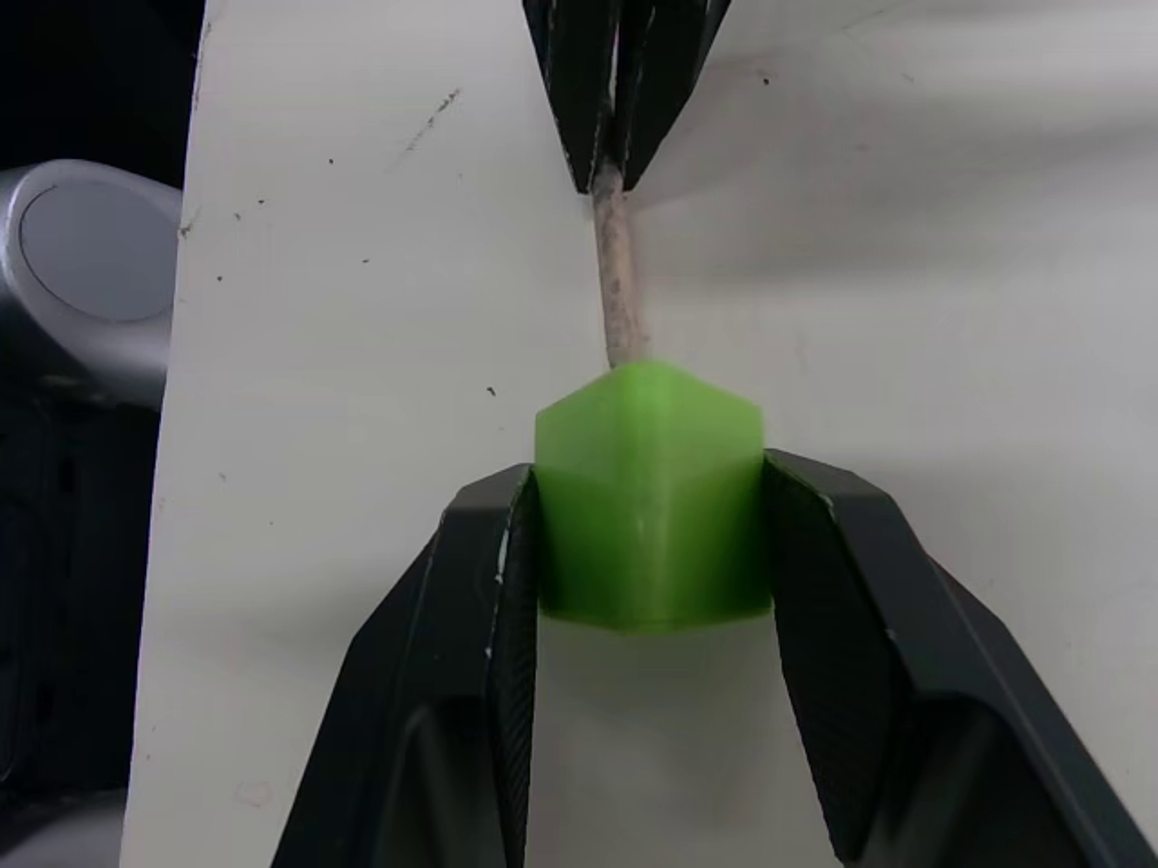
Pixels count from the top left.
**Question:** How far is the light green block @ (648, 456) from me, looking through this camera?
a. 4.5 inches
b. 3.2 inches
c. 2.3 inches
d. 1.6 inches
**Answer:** b

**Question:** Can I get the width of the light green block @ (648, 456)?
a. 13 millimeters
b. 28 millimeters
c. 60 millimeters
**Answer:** b

